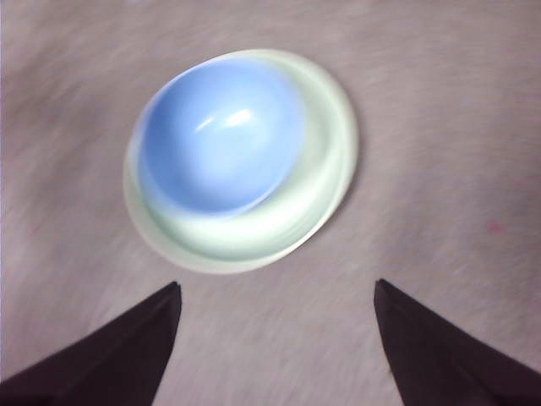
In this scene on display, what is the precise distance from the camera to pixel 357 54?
372mm

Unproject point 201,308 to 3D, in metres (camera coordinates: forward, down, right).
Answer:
(0.329, 0.092, -0.065)

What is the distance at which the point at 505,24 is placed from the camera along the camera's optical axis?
13.88 inches

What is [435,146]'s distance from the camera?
331 millimetres

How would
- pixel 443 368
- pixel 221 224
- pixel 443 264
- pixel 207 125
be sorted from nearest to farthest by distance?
pixel 443 368
pixel 443 264
pixel 221 224
pixel 207 125

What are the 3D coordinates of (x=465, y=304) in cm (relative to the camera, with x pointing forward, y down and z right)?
(29.1, 7.8, 14.3)

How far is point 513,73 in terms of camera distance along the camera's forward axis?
13.29 inches

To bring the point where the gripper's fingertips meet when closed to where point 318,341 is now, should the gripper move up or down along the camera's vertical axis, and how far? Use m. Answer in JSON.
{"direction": "down", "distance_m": 0.081}

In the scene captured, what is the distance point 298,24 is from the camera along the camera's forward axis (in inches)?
15.56

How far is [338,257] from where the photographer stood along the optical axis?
0.320 m

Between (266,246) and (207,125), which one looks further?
(207,125)

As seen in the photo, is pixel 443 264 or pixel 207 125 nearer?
pixel 443 264

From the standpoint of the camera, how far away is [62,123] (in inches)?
16.17

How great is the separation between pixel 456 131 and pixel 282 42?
0.192 metres

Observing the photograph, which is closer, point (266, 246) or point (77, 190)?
point (266, 246)

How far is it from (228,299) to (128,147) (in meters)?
0.187

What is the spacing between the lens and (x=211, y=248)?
33.9 centimetres

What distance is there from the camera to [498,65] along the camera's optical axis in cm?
34.2

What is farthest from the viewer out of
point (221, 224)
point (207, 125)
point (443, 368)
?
point (207, 125)

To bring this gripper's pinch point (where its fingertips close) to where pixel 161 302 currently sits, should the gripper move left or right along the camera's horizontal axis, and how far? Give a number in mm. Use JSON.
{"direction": "left", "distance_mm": 33}

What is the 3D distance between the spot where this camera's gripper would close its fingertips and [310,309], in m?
0.199

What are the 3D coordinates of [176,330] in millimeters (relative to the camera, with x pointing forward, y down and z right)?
(117, 39, -31)

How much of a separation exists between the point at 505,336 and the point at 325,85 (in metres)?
0.247

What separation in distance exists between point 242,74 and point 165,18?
0.529 ft

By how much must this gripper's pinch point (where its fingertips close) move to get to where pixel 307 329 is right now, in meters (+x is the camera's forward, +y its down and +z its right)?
(0.184, 0.073, 0.023)

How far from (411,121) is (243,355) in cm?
24.8

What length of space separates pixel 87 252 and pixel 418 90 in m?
0.343
